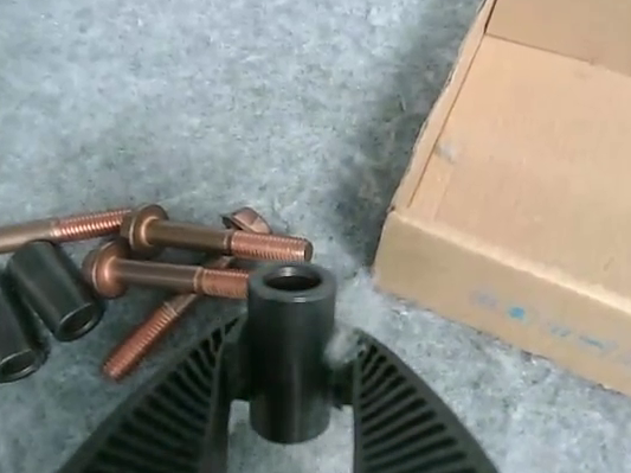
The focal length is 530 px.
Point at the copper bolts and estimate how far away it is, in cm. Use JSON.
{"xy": [190, 235], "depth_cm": 19.0}
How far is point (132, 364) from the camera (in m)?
0.180
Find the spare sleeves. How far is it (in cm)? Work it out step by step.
Position in the image: (51, 291)
Edge pixels: (23, 247), (87, 332)
Size in pixels = √((87 - 23)² + (332 - 247)²) = 106 px
Real size ≈ 3.9 cm
Distance = focal length · real size / size in pixels = 530 · 3.9 / 106 = 19.5 cm
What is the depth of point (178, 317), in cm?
18.6
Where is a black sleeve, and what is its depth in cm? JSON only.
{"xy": [288, 301], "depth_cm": 11.0}
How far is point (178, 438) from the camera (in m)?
0.089
